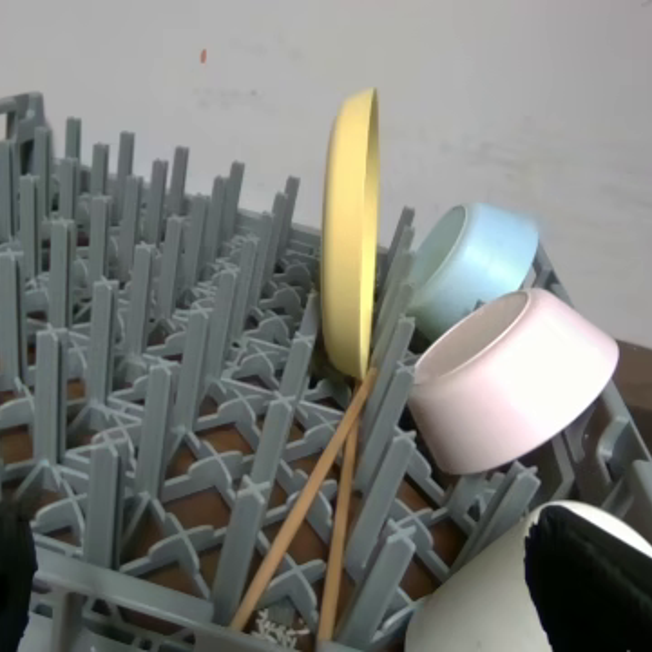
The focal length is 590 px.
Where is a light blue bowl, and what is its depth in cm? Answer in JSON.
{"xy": [479, 250], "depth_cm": 39.4}
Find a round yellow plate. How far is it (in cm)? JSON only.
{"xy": [354, 151], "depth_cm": 30.0}
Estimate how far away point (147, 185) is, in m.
0.60
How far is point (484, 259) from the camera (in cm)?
39.2
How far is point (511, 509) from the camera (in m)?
0.25
